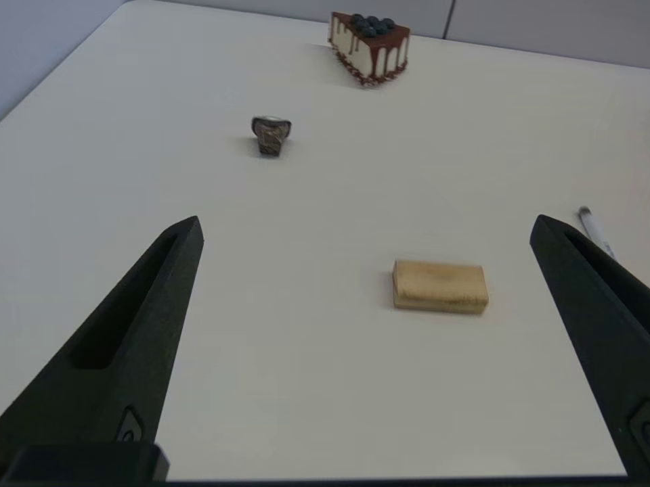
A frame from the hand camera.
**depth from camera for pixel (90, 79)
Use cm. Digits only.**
44.3

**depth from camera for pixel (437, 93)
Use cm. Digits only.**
47.0

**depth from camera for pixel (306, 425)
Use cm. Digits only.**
23.7

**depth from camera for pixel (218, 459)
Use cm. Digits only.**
22.4

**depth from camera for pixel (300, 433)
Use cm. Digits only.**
23.4

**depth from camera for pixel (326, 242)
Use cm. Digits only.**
32.3

